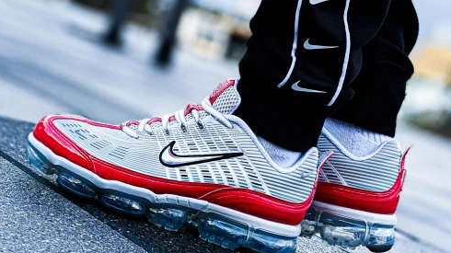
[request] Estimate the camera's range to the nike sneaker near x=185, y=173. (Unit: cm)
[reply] The depth is 107.0 centimetres.
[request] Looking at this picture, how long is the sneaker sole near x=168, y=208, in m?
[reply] Looks like 0.287 metres.
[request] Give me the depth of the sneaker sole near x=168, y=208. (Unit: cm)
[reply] That's 106.8 centimetres.
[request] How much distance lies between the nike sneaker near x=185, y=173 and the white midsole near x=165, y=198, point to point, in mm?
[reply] 33 millimetres
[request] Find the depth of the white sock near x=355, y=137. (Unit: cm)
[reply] Depth: 113.0 centimetres.
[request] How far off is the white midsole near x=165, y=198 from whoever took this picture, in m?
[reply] The camera is 1.063 metres from the white midsole near x=165, y=198.
